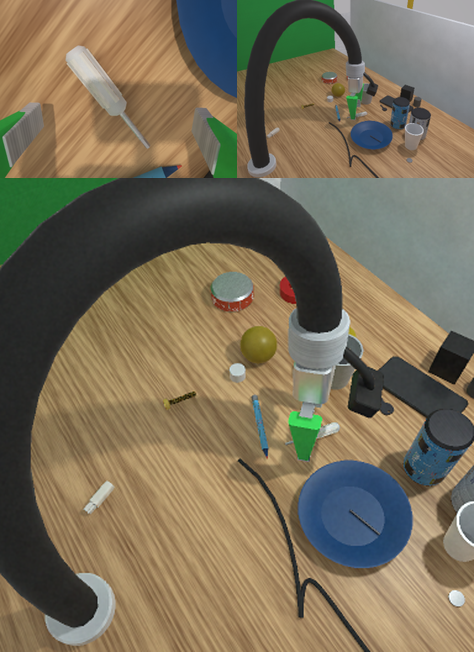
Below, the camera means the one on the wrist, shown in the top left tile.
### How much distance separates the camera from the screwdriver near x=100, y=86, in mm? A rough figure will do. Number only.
131

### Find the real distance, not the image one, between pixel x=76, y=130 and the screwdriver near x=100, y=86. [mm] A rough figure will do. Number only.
51

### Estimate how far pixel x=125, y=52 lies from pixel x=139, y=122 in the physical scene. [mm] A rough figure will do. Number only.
58

